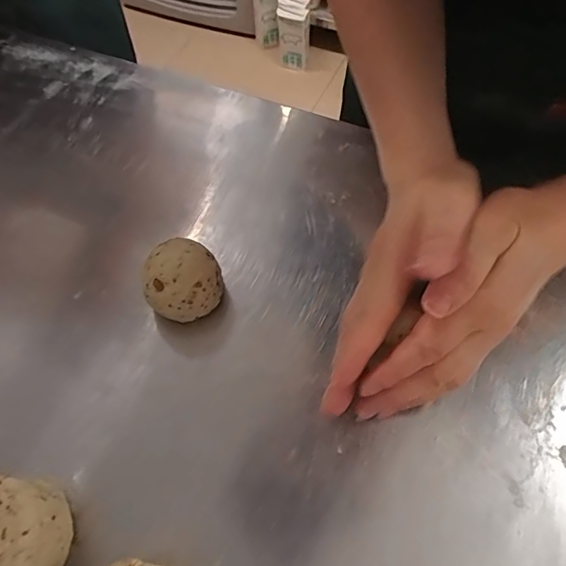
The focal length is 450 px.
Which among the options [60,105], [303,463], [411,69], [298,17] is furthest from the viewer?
[298,17]

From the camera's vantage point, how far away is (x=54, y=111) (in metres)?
0.420

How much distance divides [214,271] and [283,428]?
14.90 inches

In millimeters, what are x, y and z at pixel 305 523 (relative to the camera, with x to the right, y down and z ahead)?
(27, 293, 554)

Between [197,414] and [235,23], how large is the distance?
1.600m

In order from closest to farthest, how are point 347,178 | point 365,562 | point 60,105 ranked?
point 347,178, point 60,105, point 365,562

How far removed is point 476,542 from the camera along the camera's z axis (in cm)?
51.9

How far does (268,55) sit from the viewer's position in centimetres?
175.9

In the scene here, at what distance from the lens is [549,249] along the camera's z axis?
0.237 m

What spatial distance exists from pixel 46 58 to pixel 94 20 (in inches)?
5.41

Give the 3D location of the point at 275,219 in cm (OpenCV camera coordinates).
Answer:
(-0.9, -7.6, 53.9)

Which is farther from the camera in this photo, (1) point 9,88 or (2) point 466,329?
(1) point 9,88

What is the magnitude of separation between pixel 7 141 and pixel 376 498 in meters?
0.567

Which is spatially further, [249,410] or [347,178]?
[249,410]

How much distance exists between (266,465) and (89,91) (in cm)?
46.9

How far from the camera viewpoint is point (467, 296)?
0.737 ft

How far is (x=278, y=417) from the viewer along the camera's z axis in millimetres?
616

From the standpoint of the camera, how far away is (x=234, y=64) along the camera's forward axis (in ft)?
5.668

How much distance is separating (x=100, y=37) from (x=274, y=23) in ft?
4.183

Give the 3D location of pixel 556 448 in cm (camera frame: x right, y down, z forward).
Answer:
(15.7, 9.5, 26.1)

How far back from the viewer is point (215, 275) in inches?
11.67

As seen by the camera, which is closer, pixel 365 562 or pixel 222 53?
pixel 365 562

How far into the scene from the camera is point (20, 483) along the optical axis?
22.3 cm
